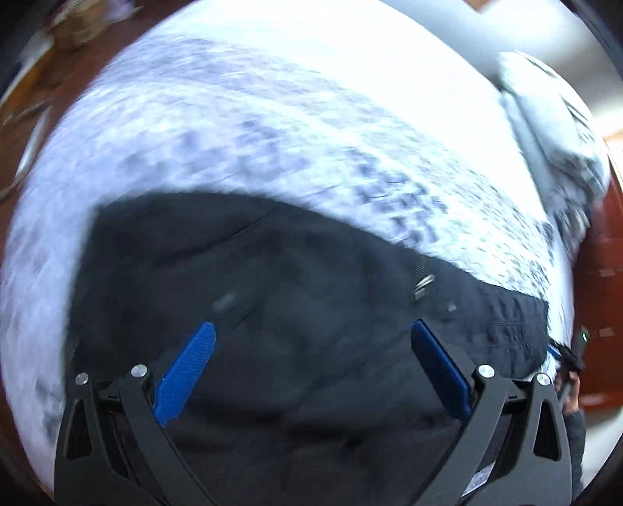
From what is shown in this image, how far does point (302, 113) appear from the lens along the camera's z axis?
310 millimetres

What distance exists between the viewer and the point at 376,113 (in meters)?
0.376

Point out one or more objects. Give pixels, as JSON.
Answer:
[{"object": "red wooden headboard", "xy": [600, 296]}, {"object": "folded grey duvet", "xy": [553, 129]}]

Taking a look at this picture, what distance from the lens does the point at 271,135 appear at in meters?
0.283

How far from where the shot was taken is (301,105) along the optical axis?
313mm

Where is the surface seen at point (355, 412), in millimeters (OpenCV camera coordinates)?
(39, 136, 183)

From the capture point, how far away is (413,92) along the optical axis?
0.470 metres

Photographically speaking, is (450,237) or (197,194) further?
(450,237)

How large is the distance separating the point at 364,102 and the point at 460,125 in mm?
386

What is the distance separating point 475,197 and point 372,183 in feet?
1.077

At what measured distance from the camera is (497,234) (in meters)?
0.471

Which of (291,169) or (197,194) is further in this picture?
(291,169)

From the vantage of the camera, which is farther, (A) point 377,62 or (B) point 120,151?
(A) point 377,62

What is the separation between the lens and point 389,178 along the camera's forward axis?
1.130ft

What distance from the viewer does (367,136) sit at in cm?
34.9

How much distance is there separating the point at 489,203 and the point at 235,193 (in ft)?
1.952

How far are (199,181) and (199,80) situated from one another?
189 millimetres

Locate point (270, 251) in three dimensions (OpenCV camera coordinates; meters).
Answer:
(-0.038, -0.008, 0.224)
